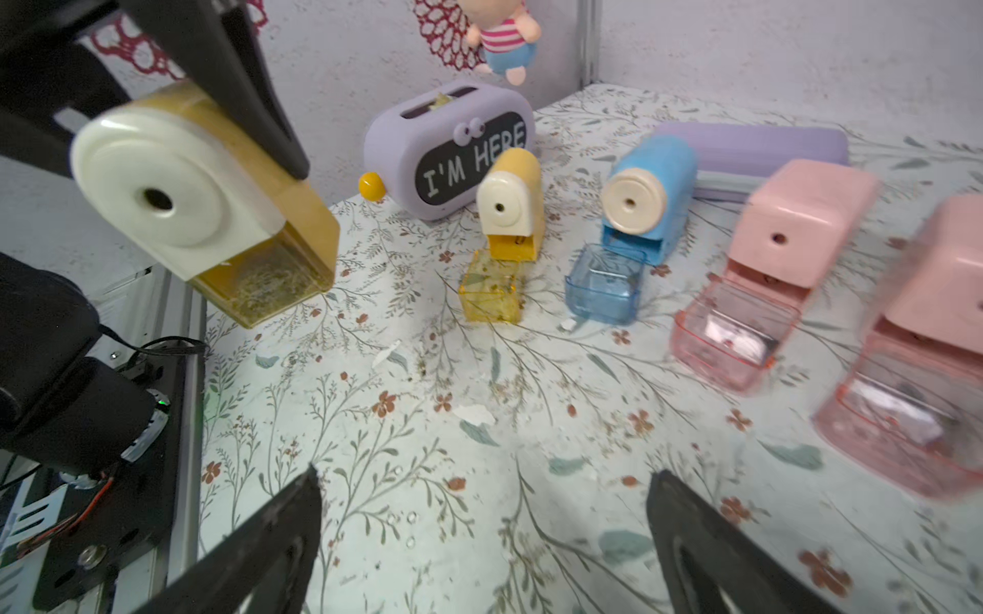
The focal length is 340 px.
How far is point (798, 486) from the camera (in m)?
0.18
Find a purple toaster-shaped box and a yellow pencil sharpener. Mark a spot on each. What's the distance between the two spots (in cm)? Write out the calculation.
Purple toaster-shaped box: at (452, 149), depth ~ 37.9 cm
Yellow pencil sharpener: at (174, 202), depth ~ 11.6 cm
Difference in the image plane ~ 14.2 cm
Depth difference = 37.9 - 11.6 = 26.3 cm
Distance = sqrt(difference in the image plane**2 + depth difference**2) = sqrt(14.2**2 + 26.3**2) = 29.9 cm
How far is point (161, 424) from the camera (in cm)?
26.6
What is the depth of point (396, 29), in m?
0.50
